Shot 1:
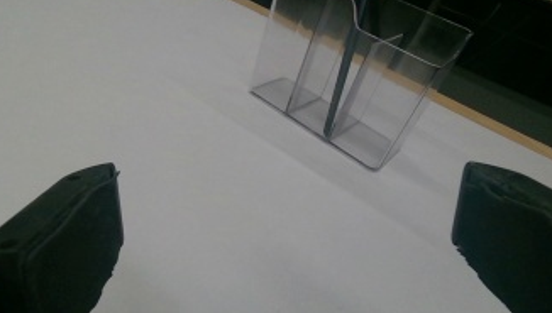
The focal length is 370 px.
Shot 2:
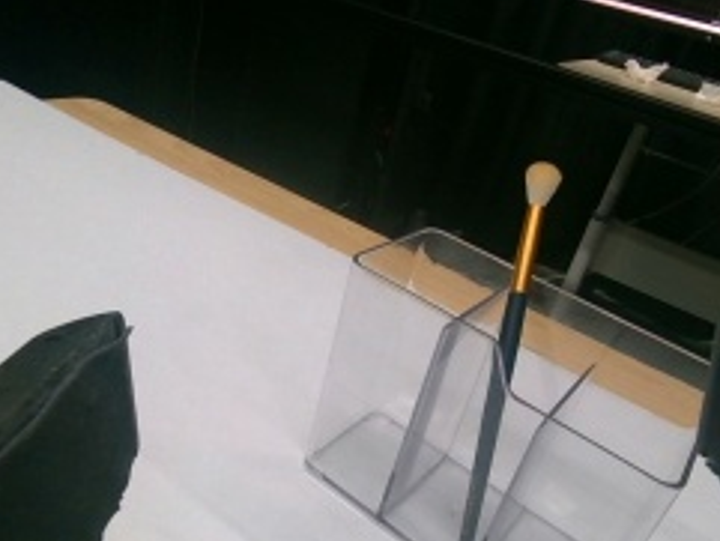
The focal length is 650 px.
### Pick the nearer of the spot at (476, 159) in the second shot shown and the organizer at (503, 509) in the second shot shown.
organizer at (503, 509) in the second shot shown

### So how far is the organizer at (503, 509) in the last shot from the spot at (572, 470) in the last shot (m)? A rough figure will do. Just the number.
0.03

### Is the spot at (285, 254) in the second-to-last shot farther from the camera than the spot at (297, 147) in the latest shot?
No

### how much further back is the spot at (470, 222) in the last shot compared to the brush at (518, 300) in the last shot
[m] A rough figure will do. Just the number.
1.95

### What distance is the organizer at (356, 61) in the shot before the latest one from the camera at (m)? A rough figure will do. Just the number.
0.25

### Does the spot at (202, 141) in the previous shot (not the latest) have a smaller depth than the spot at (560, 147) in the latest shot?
Yes

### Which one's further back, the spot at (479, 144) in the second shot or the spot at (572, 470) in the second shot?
spot at (479, 144) in the second shot

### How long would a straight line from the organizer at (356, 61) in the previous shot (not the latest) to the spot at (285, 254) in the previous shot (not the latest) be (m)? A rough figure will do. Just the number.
0.14

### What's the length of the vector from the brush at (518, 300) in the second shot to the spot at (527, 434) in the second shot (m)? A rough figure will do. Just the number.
0.06

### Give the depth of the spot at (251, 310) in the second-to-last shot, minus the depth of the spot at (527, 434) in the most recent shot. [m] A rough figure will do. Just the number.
-0.04

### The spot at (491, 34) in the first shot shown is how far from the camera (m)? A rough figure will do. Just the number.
1.65

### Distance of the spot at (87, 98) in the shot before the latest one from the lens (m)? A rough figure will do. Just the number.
0.24

